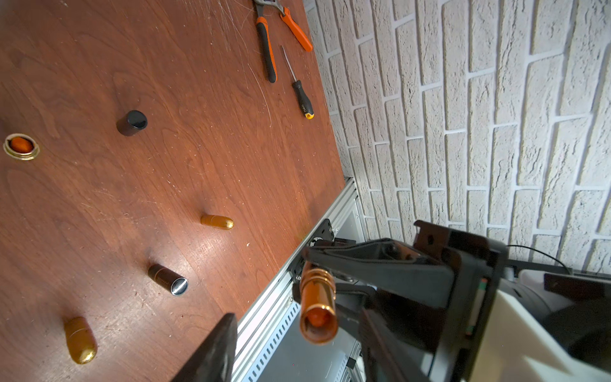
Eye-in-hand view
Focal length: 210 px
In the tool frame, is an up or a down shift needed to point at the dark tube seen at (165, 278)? down
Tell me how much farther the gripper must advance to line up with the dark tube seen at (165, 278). ~13.0 cm
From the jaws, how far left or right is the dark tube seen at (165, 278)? left: 16.6 cm
